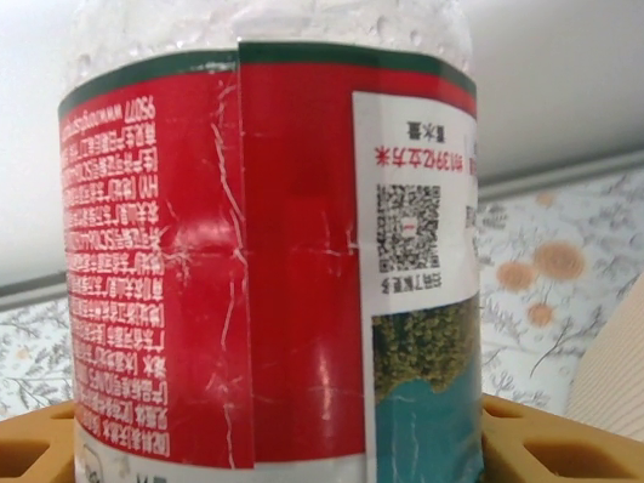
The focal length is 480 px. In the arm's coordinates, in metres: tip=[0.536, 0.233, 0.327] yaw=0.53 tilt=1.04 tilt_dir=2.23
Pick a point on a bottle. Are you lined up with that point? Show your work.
Bottle: pixel (267, 109)
Where the gripper would land if it went straight down: (286, 413)
Offset right in the picture ≈ 0.011 m, after correcting for the viewing angle (in raw pixels, the point is left of the landing spot)
Offset up in the picture ≈ 0.020 m
Picture right, in the arm's axes = (cos(yaw), sin(yaw)) = (cos(0.53), sin(0.53)) = (0.863, 0.506)
Picture up, in the arm's axes = (-sin(yaw), cos(yaw)) = (-0.506, 0.863)
Move = offset right × picture right + offset up × picture up = 0.011 × (0.863, 0.506) + 0.020 × (-0.506, 0.863) = (-0.001, 0.023) m
New position = tip + move = (0.536, 0.233) + (-0.001, 0.023) = (0.535, 0.256) m
Length of the move = √((-0.001)² + 0.023²) = 0.023 m
Lined up (within 0.02 m)? 0.023 ≥ 0.02, so no
